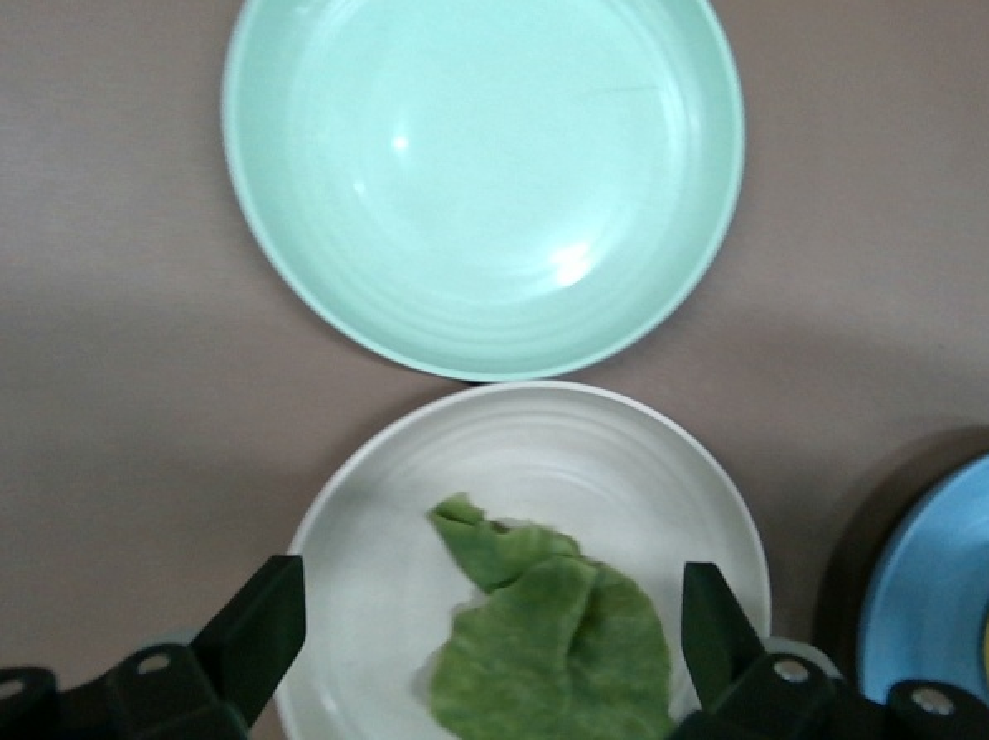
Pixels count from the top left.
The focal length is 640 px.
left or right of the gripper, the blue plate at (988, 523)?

Right

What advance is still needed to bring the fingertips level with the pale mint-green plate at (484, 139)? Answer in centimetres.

11.5 centimetres

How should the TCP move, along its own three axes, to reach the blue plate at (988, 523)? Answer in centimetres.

22.0 centimetres right, 3.0 centimetres down, 12.8 centimetres forward

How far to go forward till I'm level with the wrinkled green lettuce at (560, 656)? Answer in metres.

0.082 metres

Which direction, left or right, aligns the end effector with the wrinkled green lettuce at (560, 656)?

Right

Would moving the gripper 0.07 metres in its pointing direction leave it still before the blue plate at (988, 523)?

Yep

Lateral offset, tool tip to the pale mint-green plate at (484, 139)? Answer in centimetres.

1.1 centimetres left

